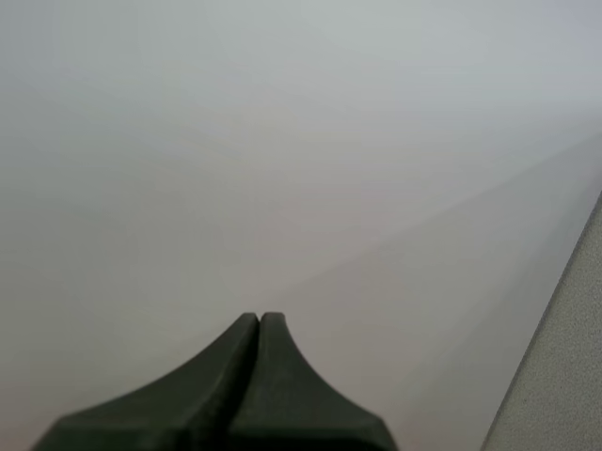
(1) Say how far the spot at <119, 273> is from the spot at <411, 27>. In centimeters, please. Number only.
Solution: 39.1
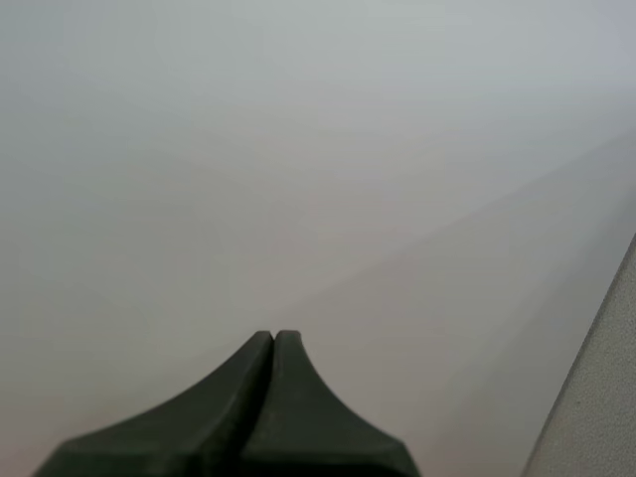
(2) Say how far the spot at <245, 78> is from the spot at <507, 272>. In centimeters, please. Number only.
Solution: 35.6
